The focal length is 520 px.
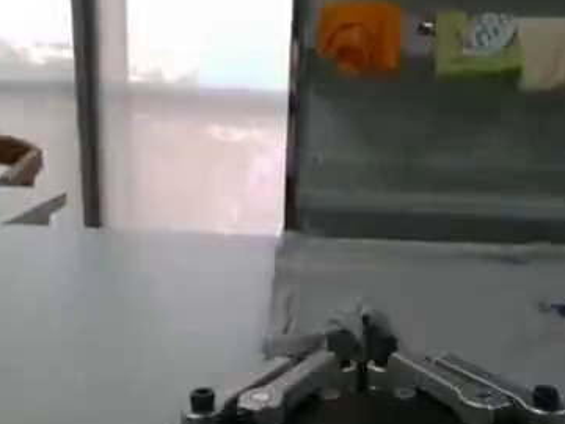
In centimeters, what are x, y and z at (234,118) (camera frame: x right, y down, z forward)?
(-15.6, -31.3, 175.9)

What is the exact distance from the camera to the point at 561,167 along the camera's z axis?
1.535m

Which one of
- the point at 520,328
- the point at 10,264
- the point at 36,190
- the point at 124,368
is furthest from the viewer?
the point at 36,190

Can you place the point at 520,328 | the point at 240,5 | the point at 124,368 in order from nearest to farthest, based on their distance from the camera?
the point at 124,368
the point at 520,328
the point at 240,5

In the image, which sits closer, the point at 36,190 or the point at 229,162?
the point at 36,190

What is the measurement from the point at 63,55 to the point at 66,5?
16.0 centimetres

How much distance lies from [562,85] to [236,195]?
1.083 meters

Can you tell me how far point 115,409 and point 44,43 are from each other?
1750 millimetres

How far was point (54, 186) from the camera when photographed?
1892mm

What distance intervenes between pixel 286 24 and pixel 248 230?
0.700 meters

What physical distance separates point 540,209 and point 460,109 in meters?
0.449

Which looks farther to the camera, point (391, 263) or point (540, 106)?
point (540, 106)

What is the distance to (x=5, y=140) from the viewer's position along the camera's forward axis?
169.1 centimetres

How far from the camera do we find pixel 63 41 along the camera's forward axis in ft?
5.819

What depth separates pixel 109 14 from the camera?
5.685 feet

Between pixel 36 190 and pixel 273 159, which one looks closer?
pixel 36 190

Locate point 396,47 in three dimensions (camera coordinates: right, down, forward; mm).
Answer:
(249, -357, 1112)

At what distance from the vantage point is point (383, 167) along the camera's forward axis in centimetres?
151.4

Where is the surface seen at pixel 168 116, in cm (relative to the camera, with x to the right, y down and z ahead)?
(-37.9, -32.0, 178.7)

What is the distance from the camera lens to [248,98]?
1.738 metres

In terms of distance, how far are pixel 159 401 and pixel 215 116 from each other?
150.9cm

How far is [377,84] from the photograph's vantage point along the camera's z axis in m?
1.497

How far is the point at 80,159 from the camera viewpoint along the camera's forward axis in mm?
1835
